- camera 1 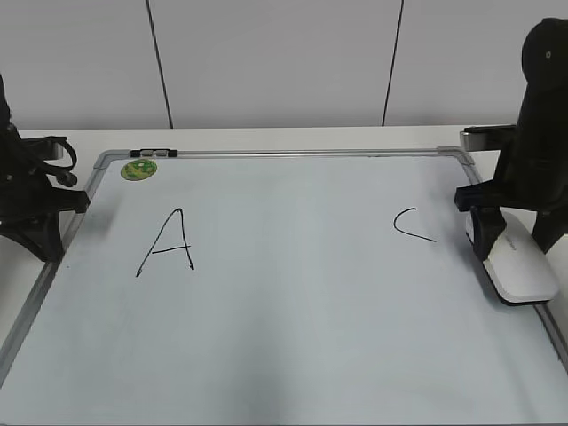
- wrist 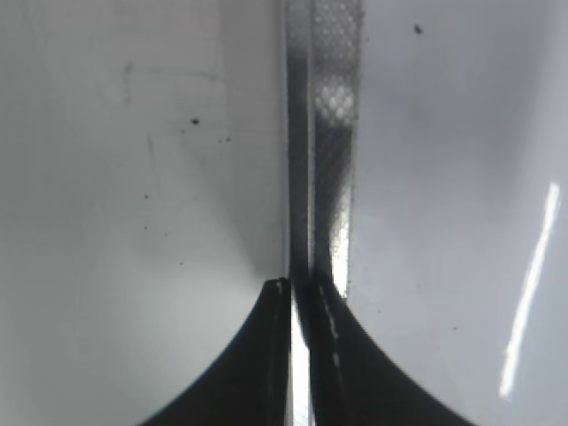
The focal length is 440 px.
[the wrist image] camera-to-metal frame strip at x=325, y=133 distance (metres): 0.103
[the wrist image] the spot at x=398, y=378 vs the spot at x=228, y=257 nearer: spot at x=398, y=378
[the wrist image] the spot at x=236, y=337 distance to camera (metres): 0.088
